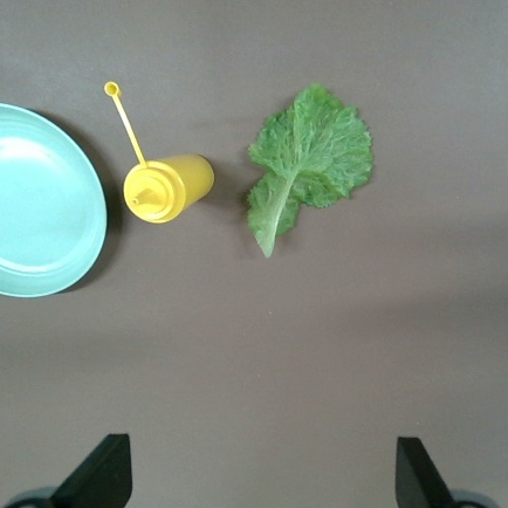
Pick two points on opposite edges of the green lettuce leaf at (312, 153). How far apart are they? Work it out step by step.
True size: about 13.9 cm
Edges: (248, 201), (359, 118)
Size in the image = sqrt((359 - 248)^2 + (201 - 118)^2) = 139 px
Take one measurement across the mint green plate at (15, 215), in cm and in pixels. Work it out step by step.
True size: about 19.6 cm
Edges: (13, 107), (13, 295)
Size in the image = 295 - 107 = 188 px
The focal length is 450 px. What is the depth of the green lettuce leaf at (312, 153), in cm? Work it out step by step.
Depth = focal length * true size / size in the image = 450 * 13.9 / 139 = 45.0 cm
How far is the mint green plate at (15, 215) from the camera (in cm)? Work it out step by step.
Depth = focal length * true size / size in the image = 450 * 19.6 / 188 = 46.9 cm
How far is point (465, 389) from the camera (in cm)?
55.7
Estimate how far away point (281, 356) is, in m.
0.54
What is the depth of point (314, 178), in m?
0.47
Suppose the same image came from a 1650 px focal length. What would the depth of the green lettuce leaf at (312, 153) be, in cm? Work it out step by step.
Depth = focal length * true size / size in the image = 1650 * 13.9 / 139 = 165.0 cm
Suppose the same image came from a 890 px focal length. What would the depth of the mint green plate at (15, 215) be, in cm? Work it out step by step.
Depth = focal length * true size / size in the image = 890 * 19.6 / 188 = 92.8 cm
